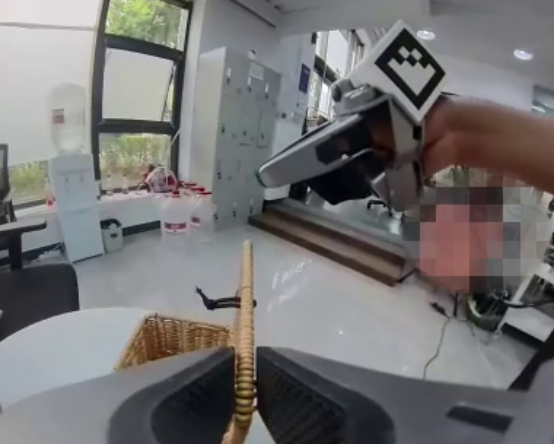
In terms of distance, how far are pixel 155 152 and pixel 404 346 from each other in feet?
9.513

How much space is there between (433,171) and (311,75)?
4301 millimetres

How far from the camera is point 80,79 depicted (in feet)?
4.346

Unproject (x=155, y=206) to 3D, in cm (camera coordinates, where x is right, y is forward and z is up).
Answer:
(-127.0, 207.0, 17.6)

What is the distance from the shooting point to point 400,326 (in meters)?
1.421

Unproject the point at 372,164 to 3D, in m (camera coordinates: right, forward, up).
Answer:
(0.095, 0.210, 0.057)

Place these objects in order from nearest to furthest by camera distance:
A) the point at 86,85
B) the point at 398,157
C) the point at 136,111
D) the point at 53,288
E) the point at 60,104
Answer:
the point at 398,157, the point at 53,288, the point at 60,104, the point at 86,85, the point at 136,111

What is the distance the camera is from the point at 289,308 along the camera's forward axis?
143.5cm

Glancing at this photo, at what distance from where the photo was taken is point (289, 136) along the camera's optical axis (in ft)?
9.227

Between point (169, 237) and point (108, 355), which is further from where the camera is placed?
point (169, 237)

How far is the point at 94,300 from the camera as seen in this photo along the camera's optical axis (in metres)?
1.069

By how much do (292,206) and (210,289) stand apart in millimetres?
1839

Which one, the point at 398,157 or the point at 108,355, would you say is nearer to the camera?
the point at 398,157

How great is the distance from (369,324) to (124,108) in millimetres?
2889

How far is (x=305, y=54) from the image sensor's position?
10.808ft

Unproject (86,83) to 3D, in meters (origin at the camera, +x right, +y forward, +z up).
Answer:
(-1.687, 1.383, 1.333)

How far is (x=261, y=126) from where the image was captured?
242.3cm

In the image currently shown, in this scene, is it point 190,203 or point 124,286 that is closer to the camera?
point 124,286

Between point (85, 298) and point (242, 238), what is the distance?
158.8cm

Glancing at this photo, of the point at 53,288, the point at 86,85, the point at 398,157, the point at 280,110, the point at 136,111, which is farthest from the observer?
the point at 280,110

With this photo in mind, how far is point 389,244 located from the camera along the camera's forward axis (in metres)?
2.379

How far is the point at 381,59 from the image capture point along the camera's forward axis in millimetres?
157

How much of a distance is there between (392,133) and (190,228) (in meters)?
2.003
